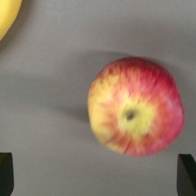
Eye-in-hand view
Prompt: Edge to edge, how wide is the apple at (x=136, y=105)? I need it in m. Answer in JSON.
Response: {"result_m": 0.065}

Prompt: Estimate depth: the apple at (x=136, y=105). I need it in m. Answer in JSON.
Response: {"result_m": 0.192}

